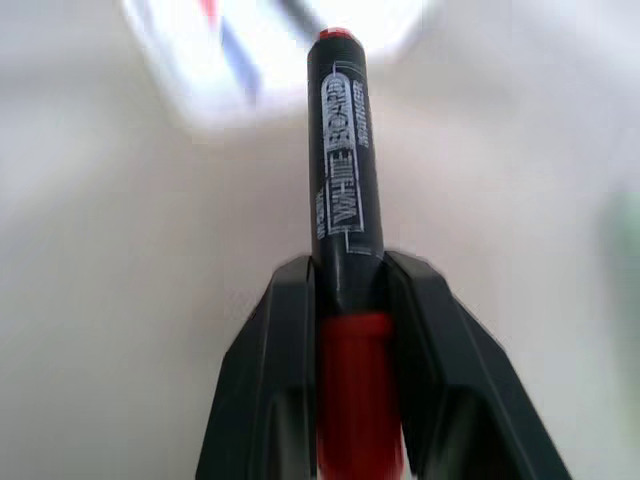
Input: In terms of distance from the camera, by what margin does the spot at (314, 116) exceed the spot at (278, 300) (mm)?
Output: 32
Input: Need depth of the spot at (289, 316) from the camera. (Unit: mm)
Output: 65
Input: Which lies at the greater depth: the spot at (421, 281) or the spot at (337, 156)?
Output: spot at (337, 156)
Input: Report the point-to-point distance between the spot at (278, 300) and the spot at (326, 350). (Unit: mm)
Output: 15
